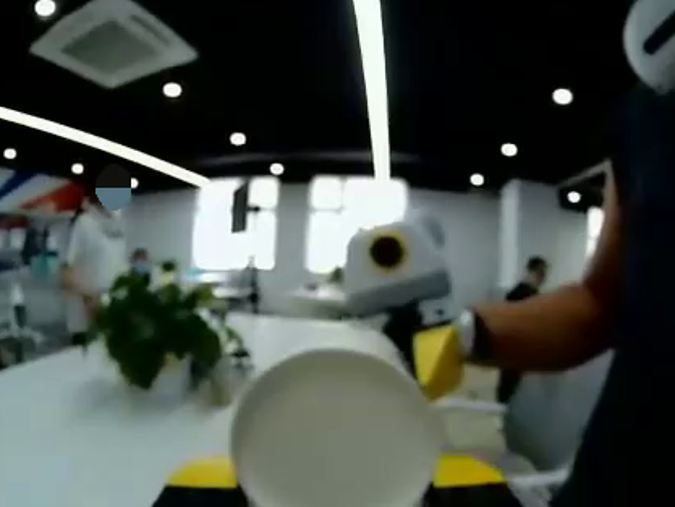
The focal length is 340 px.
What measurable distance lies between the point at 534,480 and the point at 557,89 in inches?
125.08

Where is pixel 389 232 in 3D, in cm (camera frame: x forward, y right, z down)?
(24.6, 3.7, -1.5)

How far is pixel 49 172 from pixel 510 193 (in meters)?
7.519

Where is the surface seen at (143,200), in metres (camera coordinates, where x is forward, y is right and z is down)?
(6.340, -3.994, -1.253)

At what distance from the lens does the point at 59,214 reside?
159.97 inches

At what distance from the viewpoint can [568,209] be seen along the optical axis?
4.708 meters

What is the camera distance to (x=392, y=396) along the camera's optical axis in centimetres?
7.7

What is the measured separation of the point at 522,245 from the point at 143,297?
4993mm

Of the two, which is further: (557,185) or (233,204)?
(557,185)

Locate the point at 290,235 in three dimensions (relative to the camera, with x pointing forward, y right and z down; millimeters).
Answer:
(5857, -792, -310)

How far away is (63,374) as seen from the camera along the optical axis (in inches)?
29.34

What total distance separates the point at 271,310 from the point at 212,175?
2.800 metres

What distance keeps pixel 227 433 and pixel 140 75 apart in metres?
2.643

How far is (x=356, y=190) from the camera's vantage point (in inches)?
226.70

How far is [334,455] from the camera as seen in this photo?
0.239 feet

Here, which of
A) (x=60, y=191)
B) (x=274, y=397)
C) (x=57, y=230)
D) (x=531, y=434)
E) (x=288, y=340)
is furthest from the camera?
(x=60, y=191)

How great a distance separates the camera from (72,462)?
380 mm

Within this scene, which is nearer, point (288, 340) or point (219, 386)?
point (219, 386)

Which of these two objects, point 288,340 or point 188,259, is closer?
point 288,340

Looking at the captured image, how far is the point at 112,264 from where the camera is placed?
1.394 m

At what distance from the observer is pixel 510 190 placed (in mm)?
4852

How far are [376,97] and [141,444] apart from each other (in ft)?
9.351

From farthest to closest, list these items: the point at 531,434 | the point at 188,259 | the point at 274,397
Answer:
the point at 188,259, the point at 531,434, the point at 274,397
